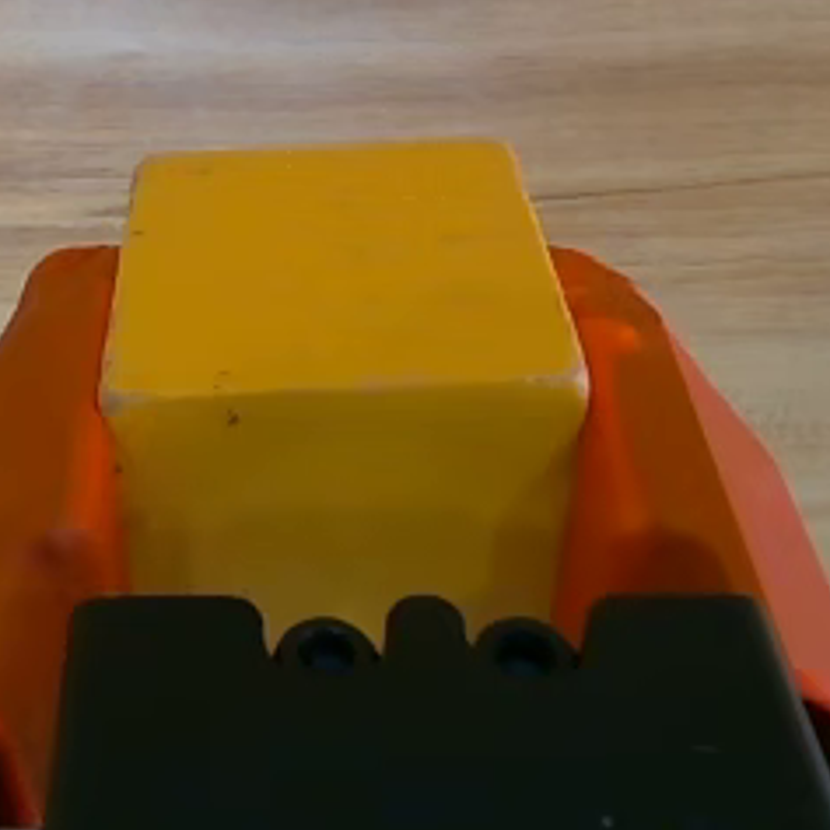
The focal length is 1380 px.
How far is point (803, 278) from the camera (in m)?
0.253
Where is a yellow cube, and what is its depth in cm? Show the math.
Pixel: (344, 393)
Edge pixels: (102, 402), (582, 379)
Span in the image = √((582 − 102)² + (402 − 379)²) = 481 px
True span ≈ 3.9 cm
Depth = focal length × true span / span in the image = 1380 × 3.9 / 481 = 11.2 cm
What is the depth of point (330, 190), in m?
0.132
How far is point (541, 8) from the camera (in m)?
0.224
